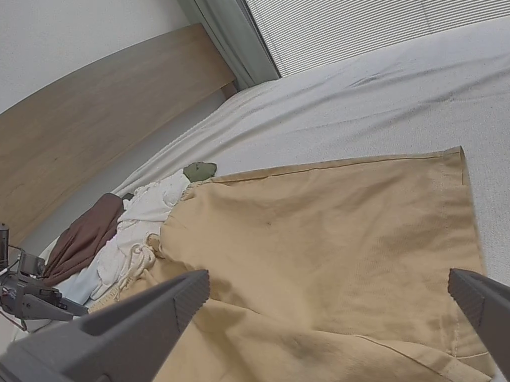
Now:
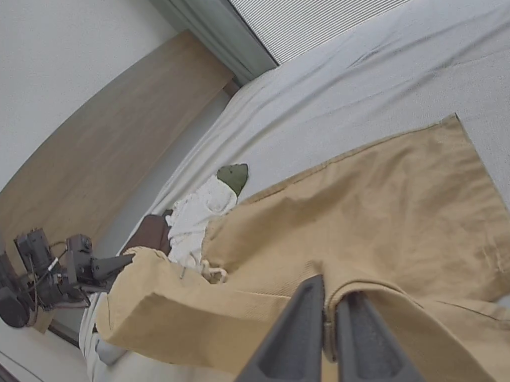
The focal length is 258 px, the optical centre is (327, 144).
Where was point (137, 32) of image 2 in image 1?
[150, 13]
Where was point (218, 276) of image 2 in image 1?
[150, 267]
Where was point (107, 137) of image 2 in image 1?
[93, 107]
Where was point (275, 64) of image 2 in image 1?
[278, 76]
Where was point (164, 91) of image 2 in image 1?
[161, 77]
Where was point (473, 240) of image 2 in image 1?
[432, 303]
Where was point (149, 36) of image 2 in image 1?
[162, 20]
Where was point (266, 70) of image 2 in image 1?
[268, 80]
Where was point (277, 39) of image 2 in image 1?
[287, 55]
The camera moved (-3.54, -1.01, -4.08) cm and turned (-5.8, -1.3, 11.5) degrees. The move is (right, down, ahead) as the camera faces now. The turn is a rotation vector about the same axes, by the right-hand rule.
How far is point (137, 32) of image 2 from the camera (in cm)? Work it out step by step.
In image 1: (150, 13)
Lens distortion: too large to triangulate
Estimated depth: about 107.6 cm
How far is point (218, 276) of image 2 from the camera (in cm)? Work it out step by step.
In image 1: (150, 267)
Lens distortion: too large to triangulate
Estimated depth: about 35.2 cm
